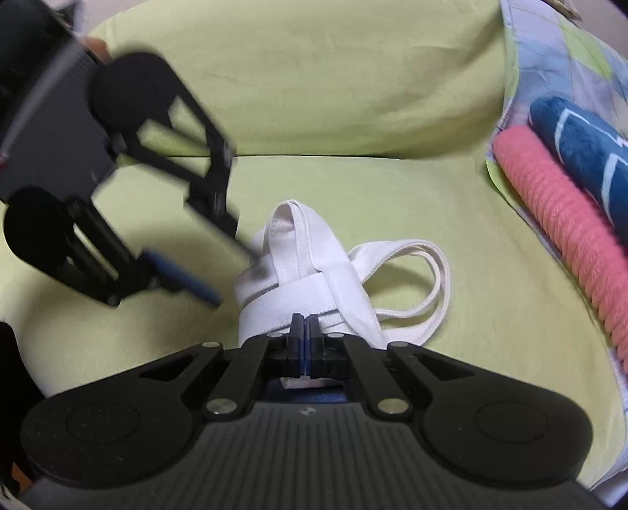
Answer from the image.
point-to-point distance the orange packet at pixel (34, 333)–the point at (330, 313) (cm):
Not in the image.
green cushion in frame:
Yes.
